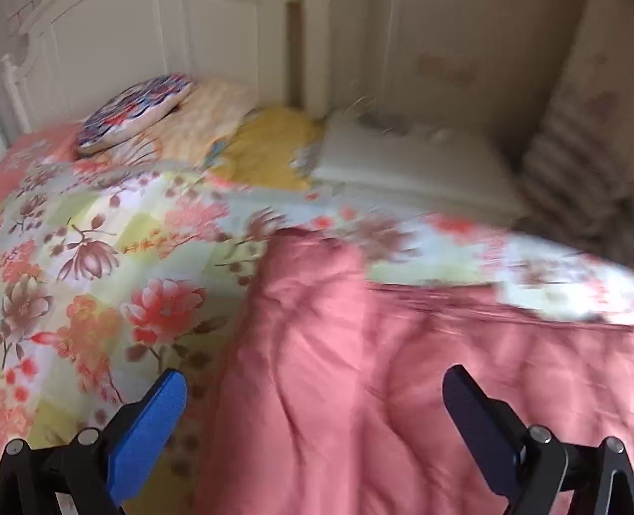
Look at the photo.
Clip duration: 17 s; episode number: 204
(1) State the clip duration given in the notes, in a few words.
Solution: 17 s
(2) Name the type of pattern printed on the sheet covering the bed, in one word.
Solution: Floral
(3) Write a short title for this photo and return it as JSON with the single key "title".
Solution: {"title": "Pink Quilted Fabric on a Bed"}
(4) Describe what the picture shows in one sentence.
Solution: A two-fingered gripper is in front of a pink quilted item lying on a bed with a flower-patterned sheet, with pillows near a white headboard in the background.
(5) In this image, which is closer: the pink quilt at x=416, y=405 or the flowery sheet at x=80, y=295? Tell me briefly.
Solution: It looks like the pink quilt is nearer.
(6) Which of the spot at pixel x=190, y=447 or the spot at pixel x=277, y=111 is the shorter distance from the camera? Tell me briefly.
Solution: Should be the spot at pixel x=190, y=447.
